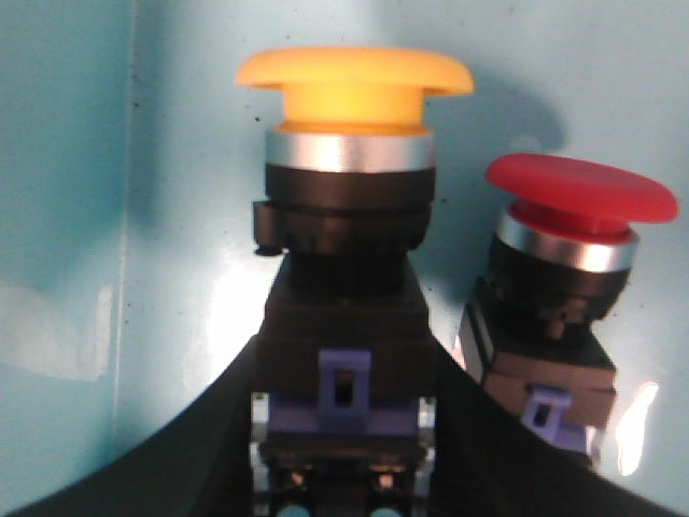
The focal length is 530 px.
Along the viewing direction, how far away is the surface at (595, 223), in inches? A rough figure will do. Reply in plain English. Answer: The surface at (595, 223) appears at a camera distance of 4 in.
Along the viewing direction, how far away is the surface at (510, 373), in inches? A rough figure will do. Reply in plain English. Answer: The surface at (510, 373) appears at a camera distance of 5 in.
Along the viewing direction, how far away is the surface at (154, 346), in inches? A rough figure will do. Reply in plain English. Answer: The surface at (154, 346) appears at a camera distance of 7 in.
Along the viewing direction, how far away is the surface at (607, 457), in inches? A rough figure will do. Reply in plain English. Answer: The surface at (607, 457) appears at a camera distance of 6 in.
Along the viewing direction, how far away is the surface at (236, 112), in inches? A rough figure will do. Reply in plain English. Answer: The surface at (236, 112) appears at a camera distance of 6 in.
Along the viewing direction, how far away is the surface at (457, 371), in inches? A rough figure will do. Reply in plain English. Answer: The surface at (457, 371) appears at a camera distance of 4 in.
